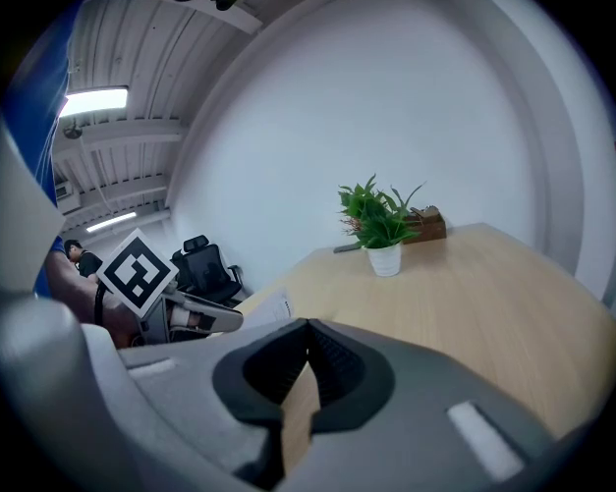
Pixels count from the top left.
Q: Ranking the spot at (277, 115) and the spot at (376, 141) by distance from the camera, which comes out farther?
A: spot at (277, 115)
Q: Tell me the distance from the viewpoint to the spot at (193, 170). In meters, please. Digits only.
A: 1.70
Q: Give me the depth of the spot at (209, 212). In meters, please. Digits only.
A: 1.72
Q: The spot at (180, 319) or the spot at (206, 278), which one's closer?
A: spot at (180, 319)
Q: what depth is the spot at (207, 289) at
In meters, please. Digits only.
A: 1.66
